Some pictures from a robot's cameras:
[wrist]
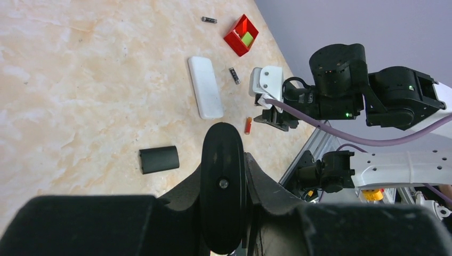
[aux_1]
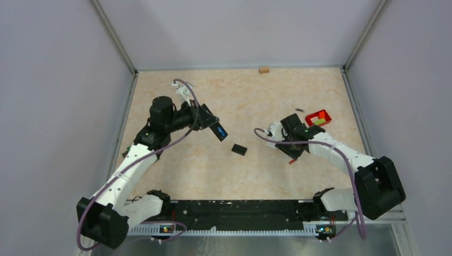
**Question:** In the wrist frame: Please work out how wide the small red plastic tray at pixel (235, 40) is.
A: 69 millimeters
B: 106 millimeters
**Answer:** A

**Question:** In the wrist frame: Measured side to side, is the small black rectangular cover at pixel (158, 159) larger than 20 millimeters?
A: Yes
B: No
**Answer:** A

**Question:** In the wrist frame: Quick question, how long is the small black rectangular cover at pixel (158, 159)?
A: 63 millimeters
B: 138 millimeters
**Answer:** A

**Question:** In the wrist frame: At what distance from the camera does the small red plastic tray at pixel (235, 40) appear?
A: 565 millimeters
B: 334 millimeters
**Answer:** A

